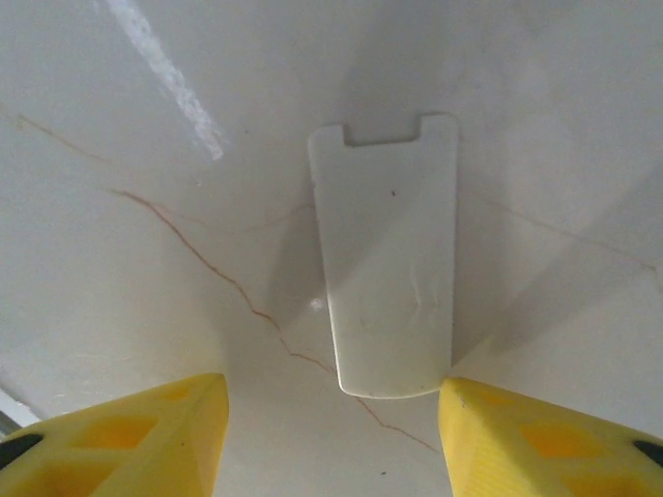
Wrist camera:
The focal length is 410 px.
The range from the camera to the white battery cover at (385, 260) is 3.1 inches.
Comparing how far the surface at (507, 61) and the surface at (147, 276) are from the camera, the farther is the surface at (147, 276).
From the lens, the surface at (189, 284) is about 3.3 inches away.
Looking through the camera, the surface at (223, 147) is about 2.8 inches away.
